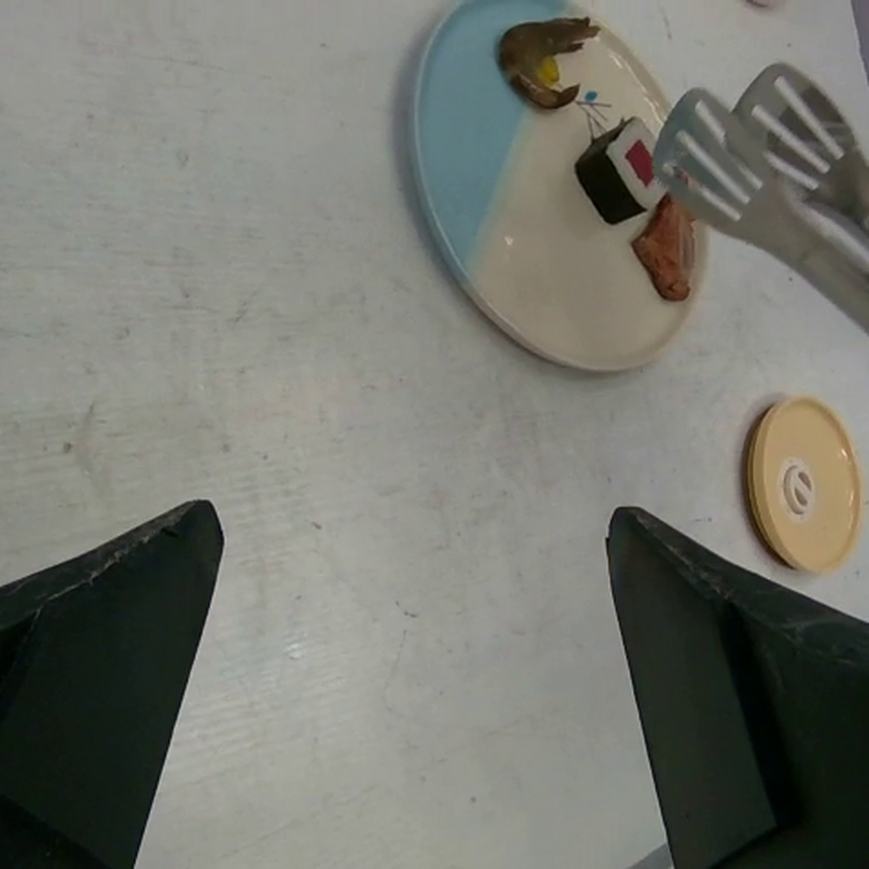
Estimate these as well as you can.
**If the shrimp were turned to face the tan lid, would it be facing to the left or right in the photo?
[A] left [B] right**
B

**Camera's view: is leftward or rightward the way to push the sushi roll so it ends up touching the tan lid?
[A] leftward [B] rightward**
B

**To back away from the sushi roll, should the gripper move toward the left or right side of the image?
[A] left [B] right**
A

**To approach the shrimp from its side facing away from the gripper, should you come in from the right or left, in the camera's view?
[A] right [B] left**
A

